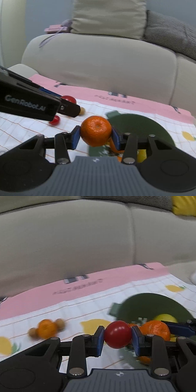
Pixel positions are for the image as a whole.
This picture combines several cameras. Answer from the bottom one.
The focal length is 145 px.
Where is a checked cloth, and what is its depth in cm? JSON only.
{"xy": [22, 320], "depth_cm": 31.6}
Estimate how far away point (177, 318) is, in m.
0.345
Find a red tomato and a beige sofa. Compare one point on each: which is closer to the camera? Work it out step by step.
Red tomato: at (117, 334), depth ~ 13.5 cm
Beige sofa: at (61, 233), depth ~ 43.2 cm
Depths: 13.5 < 43.2
Answer: red tomato
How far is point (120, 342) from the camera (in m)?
0.135
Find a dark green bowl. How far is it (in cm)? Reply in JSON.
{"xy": [149, 301], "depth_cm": 35.3}
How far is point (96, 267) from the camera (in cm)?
54.2
